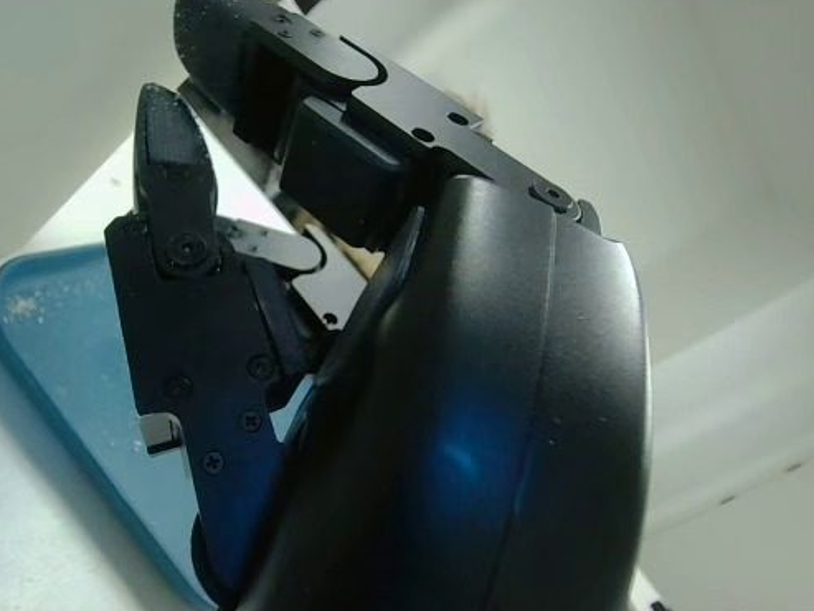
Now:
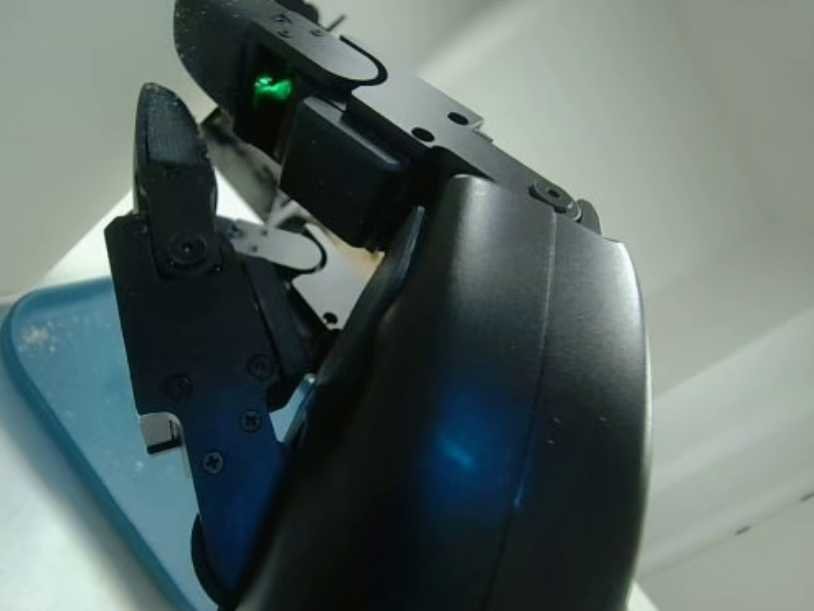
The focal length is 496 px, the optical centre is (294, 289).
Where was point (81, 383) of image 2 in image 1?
[73, 358]
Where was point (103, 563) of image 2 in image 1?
[100, 550]
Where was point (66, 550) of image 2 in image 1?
[60, 538]
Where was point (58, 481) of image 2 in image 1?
[50, 463]
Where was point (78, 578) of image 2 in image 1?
[73, 567]
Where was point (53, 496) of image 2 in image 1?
[44, 479]
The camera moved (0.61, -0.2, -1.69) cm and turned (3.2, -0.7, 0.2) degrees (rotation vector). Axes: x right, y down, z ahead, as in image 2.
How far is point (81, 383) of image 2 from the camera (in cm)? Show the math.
Same point in image 1: (73, 358)
Lens distortion: small
Without the rotation = (73, 358) rotated by (-3.2, 0.7, -0.2) degrees = (78, 387)
Shift in y = 387 - 383 = 4 px, too small to triangulate
Depth ≈ 21.1 cm
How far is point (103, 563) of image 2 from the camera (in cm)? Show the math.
Same point in image 1: (100, 550)
Lens distortion: small
Without the rotation = (100, 550) rotated by (-3.2, 0.7, -0.2) degrees = (102, 586)
Shift in y = 586 - 563 = 23 px
Pixels from centre = 586 - 289 = 297 px
Depth = (focal length × move down - pixels from centre × move ahead) / shift = (496 × (-0.2) - 297 × (-1.69)) / 23 = (-99.2 - (-501.93)) / 23 = 402.73 / 23 = 17.5 cm
